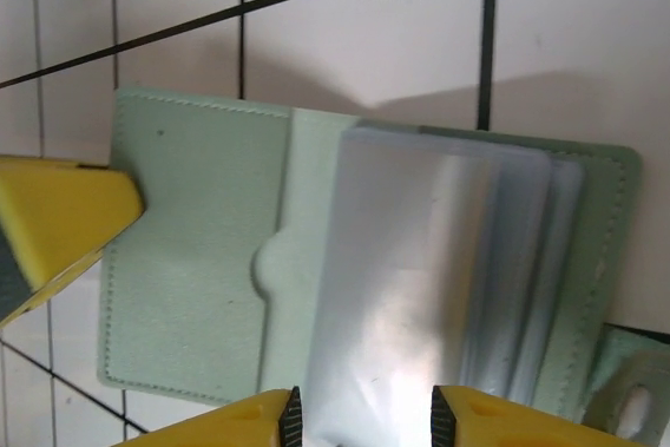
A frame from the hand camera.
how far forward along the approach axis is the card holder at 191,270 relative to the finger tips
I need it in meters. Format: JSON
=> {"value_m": 0.069}
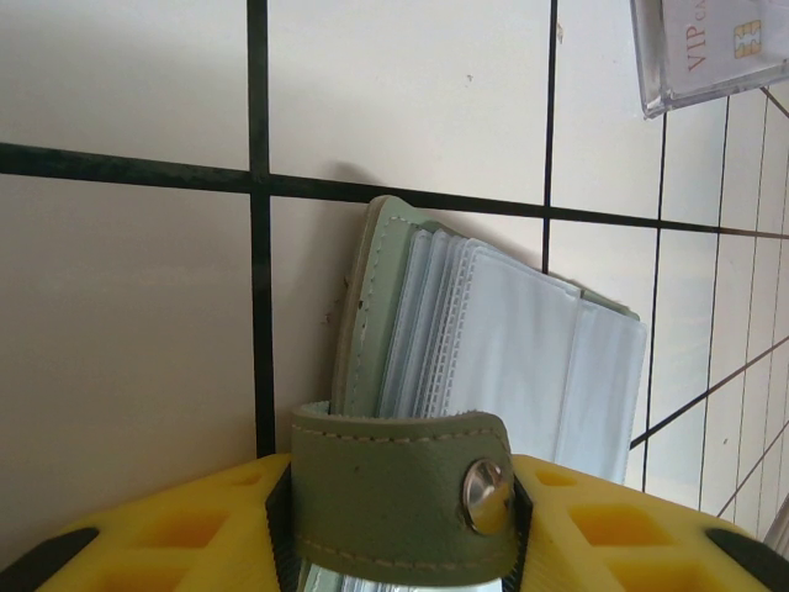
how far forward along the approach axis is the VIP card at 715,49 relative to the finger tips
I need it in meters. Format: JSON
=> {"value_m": 0.145}
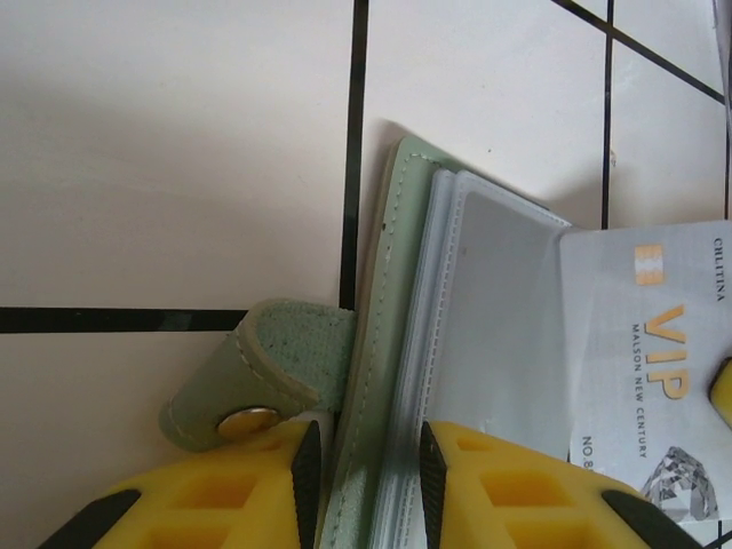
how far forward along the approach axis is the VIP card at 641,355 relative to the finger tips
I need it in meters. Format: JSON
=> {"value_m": 0.037}
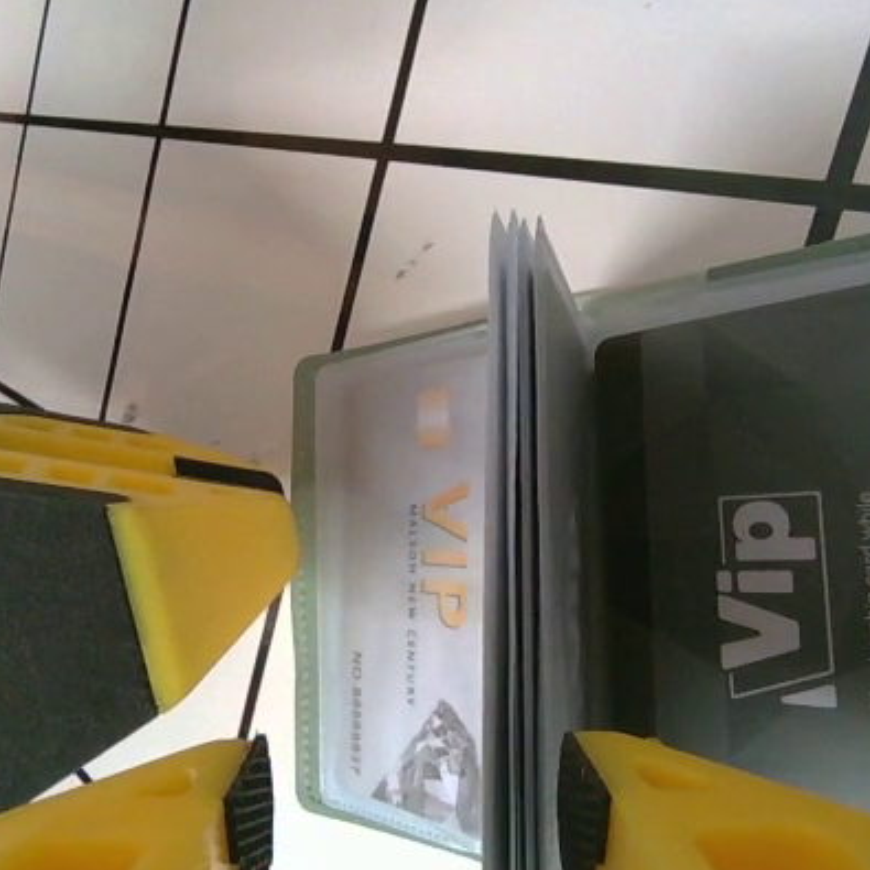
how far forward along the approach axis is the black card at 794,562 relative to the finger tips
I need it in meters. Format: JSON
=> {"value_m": 0.036}
